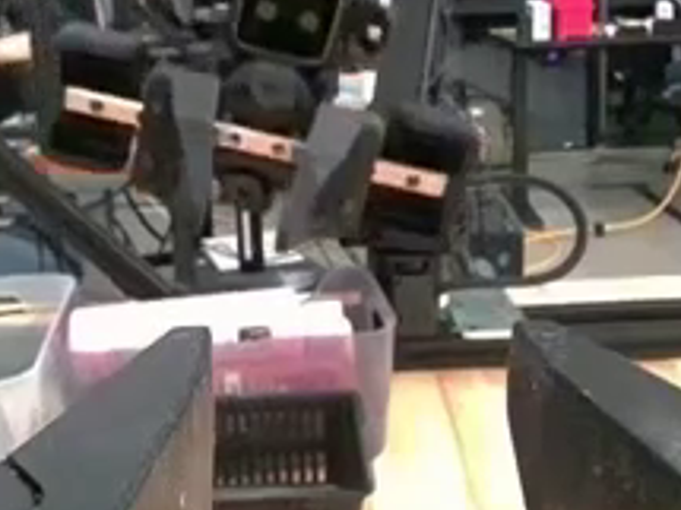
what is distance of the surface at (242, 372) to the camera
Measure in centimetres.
58.7 cm.
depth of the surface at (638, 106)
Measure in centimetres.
456.0 cm.
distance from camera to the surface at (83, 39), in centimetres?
41.8 cm.
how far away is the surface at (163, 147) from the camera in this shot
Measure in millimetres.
423 mm.
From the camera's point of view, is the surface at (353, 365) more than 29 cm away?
Yes.
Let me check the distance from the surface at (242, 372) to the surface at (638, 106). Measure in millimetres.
4257 mm.
